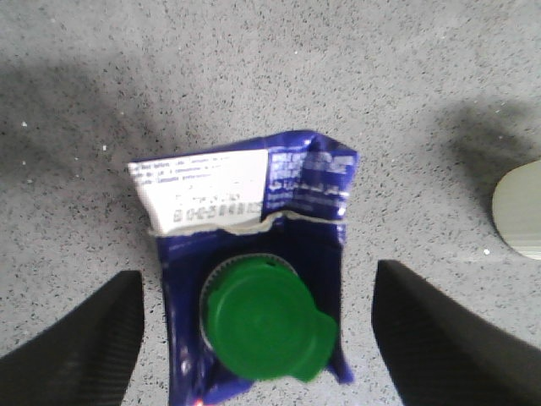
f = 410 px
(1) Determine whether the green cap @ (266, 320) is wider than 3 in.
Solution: No
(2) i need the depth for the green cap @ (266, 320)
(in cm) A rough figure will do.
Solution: 11 cm
